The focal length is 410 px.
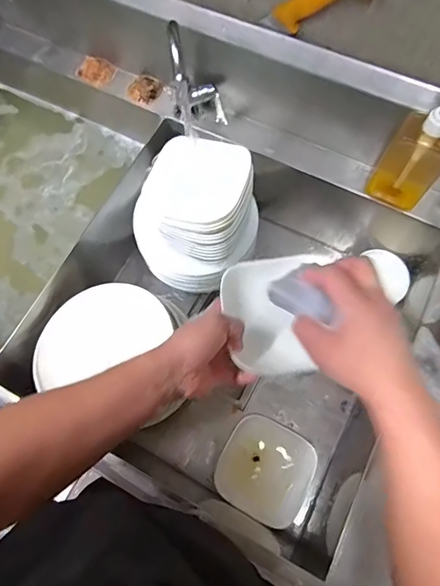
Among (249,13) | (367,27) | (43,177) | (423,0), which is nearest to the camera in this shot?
(423,0)

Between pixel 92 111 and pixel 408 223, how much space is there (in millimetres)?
747

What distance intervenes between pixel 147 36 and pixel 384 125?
1.483ft

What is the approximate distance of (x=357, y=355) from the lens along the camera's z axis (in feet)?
1.242

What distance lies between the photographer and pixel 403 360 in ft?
1.179

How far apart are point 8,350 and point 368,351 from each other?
52.8 centimetres

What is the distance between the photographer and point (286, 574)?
0.509 meters

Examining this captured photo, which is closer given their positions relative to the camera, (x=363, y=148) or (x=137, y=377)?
(x=137, y=377)

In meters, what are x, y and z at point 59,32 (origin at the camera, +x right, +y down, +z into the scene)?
(-0.325, -0.527, 0.810)

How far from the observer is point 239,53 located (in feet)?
2.380

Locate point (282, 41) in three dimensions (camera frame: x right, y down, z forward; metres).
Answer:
(0.089, -0.363, 0.584)

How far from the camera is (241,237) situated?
762 mm

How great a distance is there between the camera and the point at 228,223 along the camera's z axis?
2.091 ft

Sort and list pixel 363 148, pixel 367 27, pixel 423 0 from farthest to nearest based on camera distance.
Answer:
1. pixel 363 148
2. pixel 367 27
3. pixel 423 0

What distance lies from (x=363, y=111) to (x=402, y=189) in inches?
5.83

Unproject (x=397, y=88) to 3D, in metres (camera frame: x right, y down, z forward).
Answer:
(0.246, -0.284, 0.569)

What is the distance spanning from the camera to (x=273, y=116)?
0.794 metres

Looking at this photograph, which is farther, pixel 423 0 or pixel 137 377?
pixel 423 0

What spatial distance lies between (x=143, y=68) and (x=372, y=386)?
727mm

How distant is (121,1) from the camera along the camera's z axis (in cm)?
69.9

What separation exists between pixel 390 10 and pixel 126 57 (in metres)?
0.490

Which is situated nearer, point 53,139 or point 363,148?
point 363,148

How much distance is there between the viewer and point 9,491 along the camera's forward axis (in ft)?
1.175
